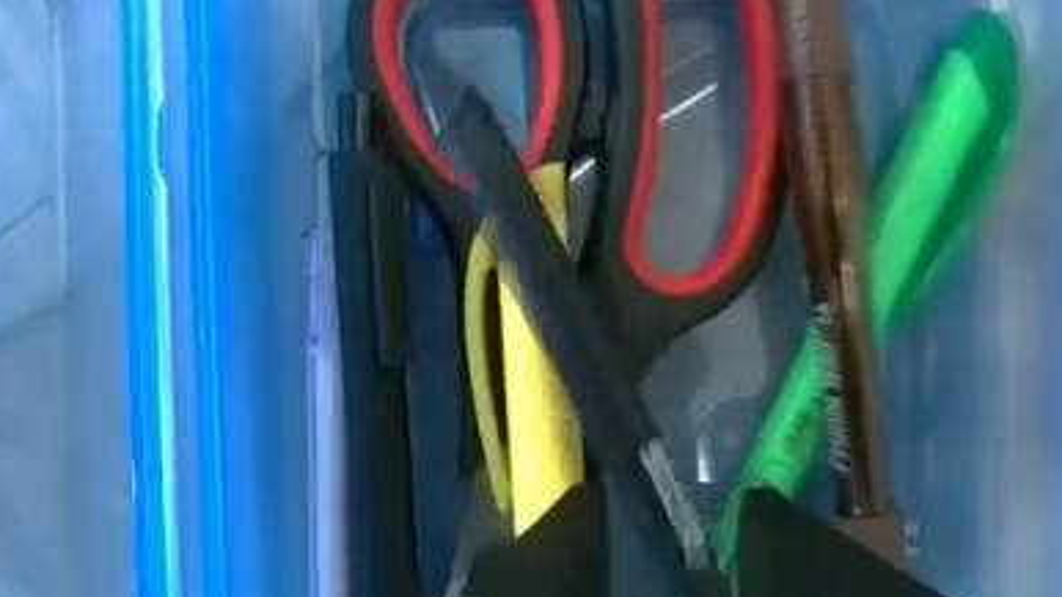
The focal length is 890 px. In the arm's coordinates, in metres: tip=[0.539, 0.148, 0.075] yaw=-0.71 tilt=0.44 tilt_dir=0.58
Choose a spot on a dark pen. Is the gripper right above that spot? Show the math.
Dark pen: pixel (573, 348)
Where the gripper would land: (632, 503)
Error right in the image ≈ -0.010 m
Error up in the image ≈ 0.024 m
Image right, in the arm's axes = (cos(yaw), sin(yaw)) = (cos(-0.71), sin(-0.71)) = (0.758, -0.652)
Image up, in the arm's axes = (-sin(yaw), cos(yaw)) = (0.652, 0.758)
Move = error right × image right + error up × image up = -0.010 × (0.758, -0.652) + 0.024 × (0.652, 0.758) = (0.008, 0.025) m
Target = tip + move = (0.539, 0.148) + (0.008, 0.025) = (0.547, 0.173) m
Length of the move = √(0.008² + 0.025²) = 0.026 m
Lined up (within 0.02 m)? 0.026 ≥ 0.02, so no
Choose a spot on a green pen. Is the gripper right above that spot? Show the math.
Green pen: pixel (884, 284)
Where the gripper would land: (632, 503)
Error right in the image ≈ 0.045 m
Error up in the image ≈ 0.037 m
Image right, in the arm's axes = (cos(yaw), sin(yaw)) = (cos(-0.71), sin(-0.71)) = (0.758, -0.652)
Image up, in the arm's axes = (-sin(yaw), cos(yaw)) = (0.652, 0.758)
Move = error right × image right + error up × image up = 0.045 × (0.758, -0.652) + 0.037 × (0.652, 0.758) = (0.058, -0.001) m
Target = tip + move = (0.539, 0.148) + (0.058, -0.001) = (0.597, 0.147) m
Length of the move = √(0.058² + (-0.001)²) = 0.058 m
Lined up (within 0.02 m)? 0.058 ≥ 0.02, so no
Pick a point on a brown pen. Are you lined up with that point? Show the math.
Brown pen: pixel (813, 193)
Where the gripper would land: (632, 503)
Error right in the image ≈ 0.030 m
Error up in the image ≈ 0.051 m
Image right, in the arm's axes = (cos(yaw), sin(yaw)) = (cos(-0.71), sin(-0.71)) = (0.758, -0.652)
Image up, in the arm's axes = (-sin(yaw), cos(yaw)) = (0.652, 0.758)
Move = error right × image right + error up × image up = 0.030 × (0.758, -0.652) + 0.051 × (0.652, 0.758) = (0.056, 0.019) m
Target = tip + move = (0.539, 0.148) + (0.056, 0.019) = (0.595, 0.167) m
Length of the move = √(0.056² + 0.019²) = 0.059 m
Lined up (within 0.02 m)? 0.059 ≥ 0.02, so no
